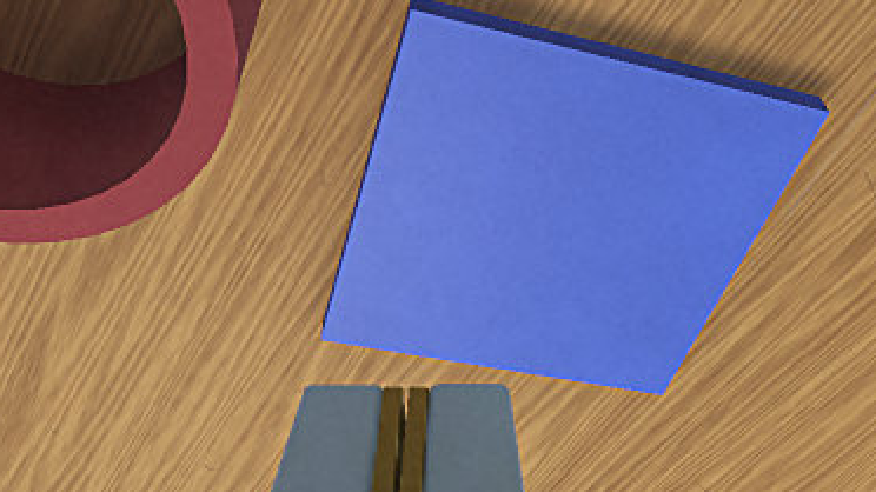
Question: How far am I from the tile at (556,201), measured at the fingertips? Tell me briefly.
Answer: Approximately 13.4 centimetres.

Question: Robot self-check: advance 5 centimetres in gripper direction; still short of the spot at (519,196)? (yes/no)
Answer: Yes

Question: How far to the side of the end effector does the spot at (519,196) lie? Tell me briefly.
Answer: That's 1.8 centimetres to the right.

